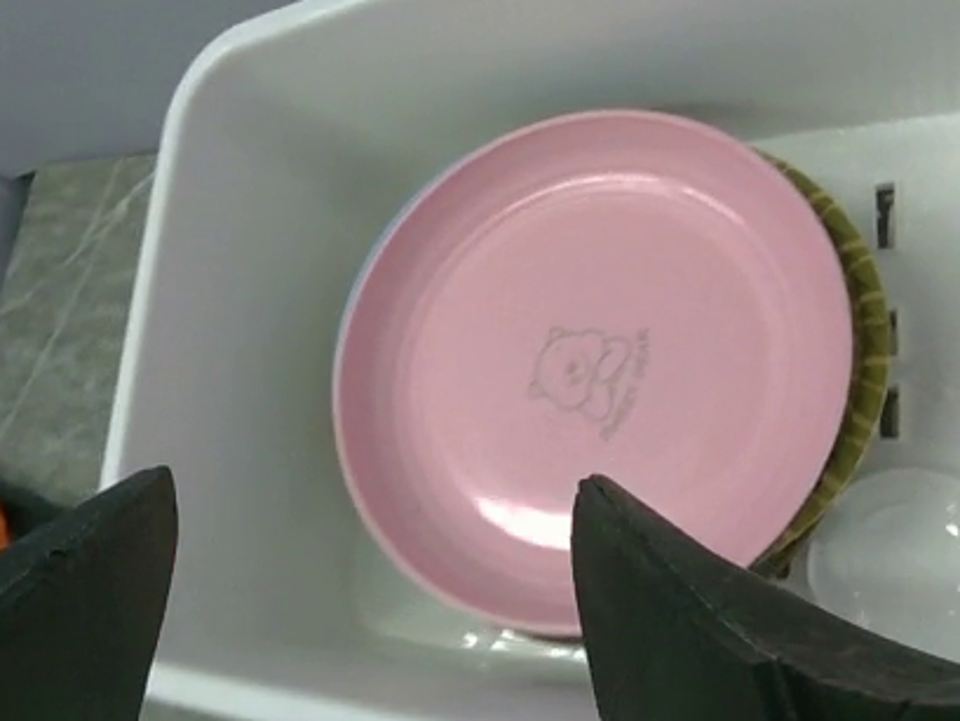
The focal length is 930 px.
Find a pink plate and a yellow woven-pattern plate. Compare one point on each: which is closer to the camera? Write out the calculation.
Pink plate: at (609, 297), depth ≈ 36.0 cm
Yellow woven-pattern plate: at (860, 266), depth ≈ 31.8 cm
Compare the depths: 31.8 < 36.0
Closer: yellow woven-pattern plate
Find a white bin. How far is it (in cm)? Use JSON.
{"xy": [890, 3], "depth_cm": 31.3}
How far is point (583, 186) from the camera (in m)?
0.371
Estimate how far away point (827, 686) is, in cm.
6.4
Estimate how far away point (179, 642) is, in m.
0.364
